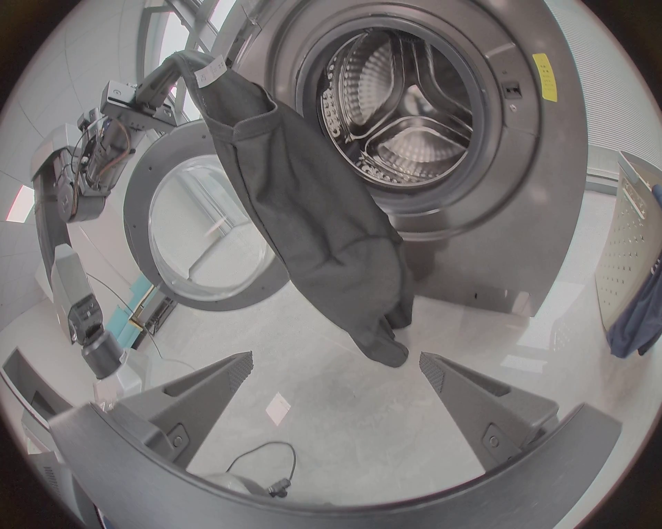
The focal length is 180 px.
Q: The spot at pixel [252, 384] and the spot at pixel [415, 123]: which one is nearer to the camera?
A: The spot at pixel [415, 123].
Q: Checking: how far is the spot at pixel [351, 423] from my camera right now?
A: Around 34.2 cm.
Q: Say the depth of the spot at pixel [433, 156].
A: Around 42.8 cm.
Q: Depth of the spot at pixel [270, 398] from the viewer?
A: Around 48.1 cm.
